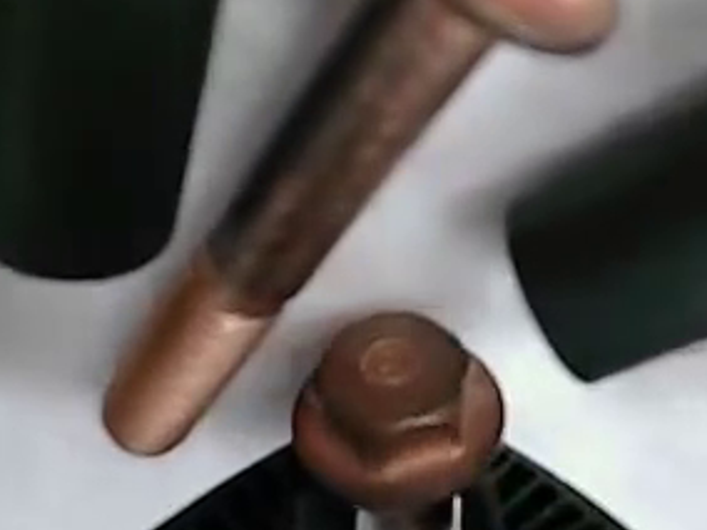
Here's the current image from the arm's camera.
### The surface at column 626, row 128 and the surface at column 68, row 180: which of them is farther from the lens?
The surface at column 626, row 128.

### The surface at column 693, row 431 and the surface at column 36, row 90: which of them is farther from the lens?
The surface at column 693, row 431.

### The copper bolt at column 397, row 416 and the surface at column 26, row 143: which of them is farther from the lens?
The copper bolt at column 397, row 416.

### depth of the surface at column 633, row 332
0.092 m.

### Give the depth of the surface at column 314, row 252 relative to the camera.
0.101 m.

### Determine the distance from the surface at column 314, row 252 to the copper bolt at column 397, row 416.
0.020 m.

